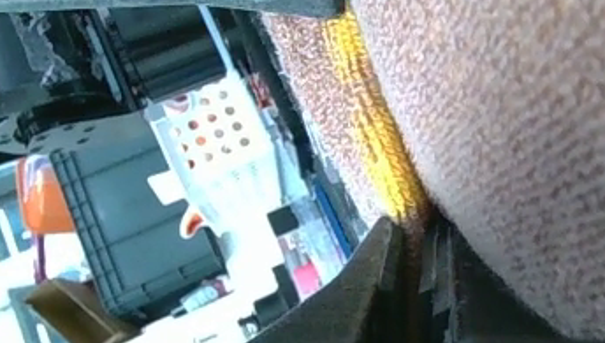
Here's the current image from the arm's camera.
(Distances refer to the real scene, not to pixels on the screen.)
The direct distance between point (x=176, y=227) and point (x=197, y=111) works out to 1.91 metres.
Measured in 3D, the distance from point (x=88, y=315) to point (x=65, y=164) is 0.49 metres.
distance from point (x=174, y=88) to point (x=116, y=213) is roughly 2.18 metres
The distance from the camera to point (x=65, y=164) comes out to 2.64 metres.
